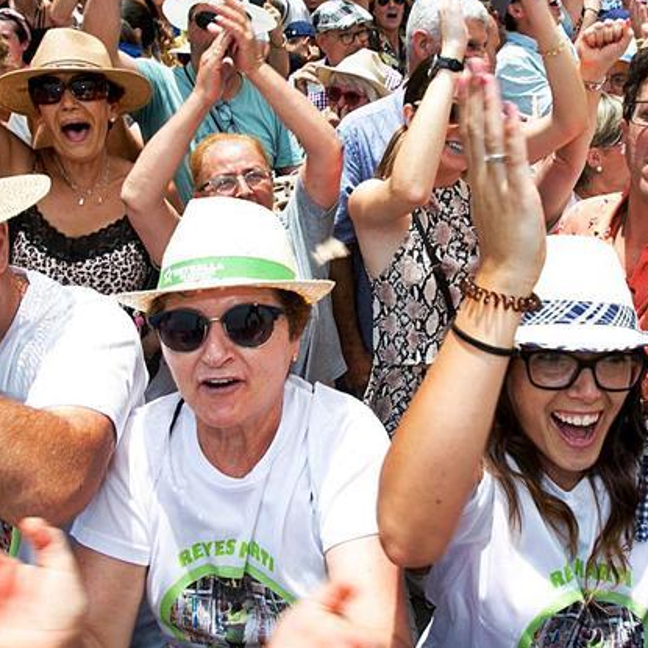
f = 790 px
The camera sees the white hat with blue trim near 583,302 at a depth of 34in.
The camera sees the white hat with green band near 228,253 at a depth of 35in.
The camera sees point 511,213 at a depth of 31in.
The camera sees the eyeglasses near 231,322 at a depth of 35in.
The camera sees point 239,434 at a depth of 36in.
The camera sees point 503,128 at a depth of 31in.
